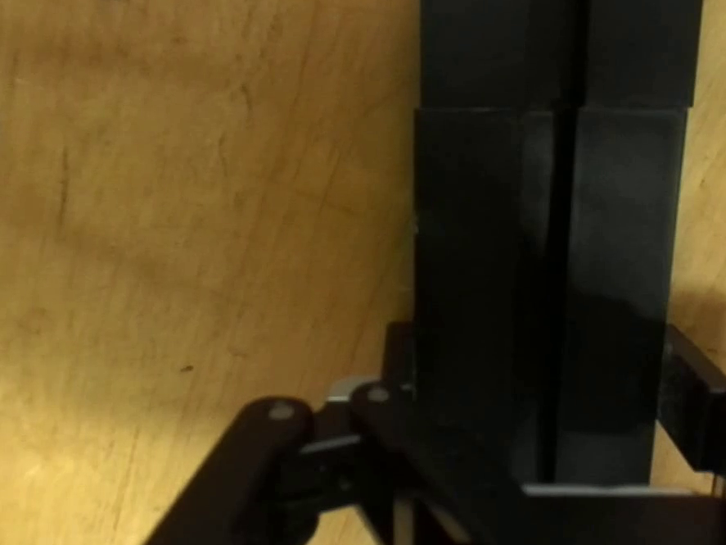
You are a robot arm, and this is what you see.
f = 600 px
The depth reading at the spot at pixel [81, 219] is 17.1 cm.
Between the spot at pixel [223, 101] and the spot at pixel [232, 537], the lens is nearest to the spot at pixel [232, 537].
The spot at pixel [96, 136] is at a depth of 16.5 cm.
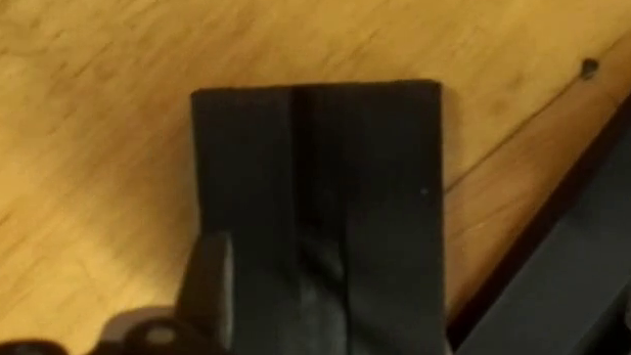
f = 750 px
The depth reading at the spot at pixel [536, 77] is 20.4 cm.
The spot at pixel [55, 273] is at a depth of 21.3 cm.
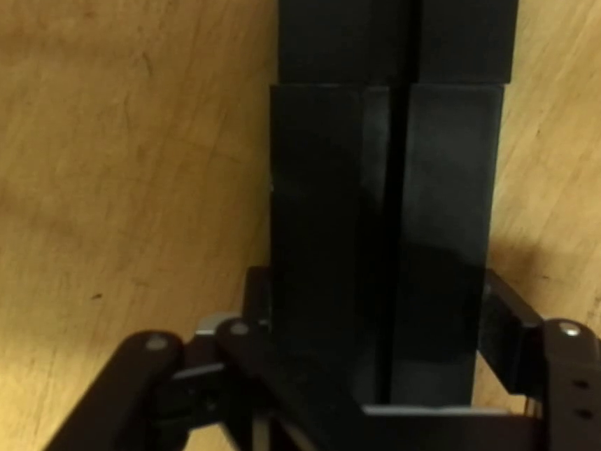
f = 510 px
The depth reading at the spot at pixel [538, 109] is 15.9 cm.
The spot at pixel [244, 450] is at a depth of 11.2 cm.
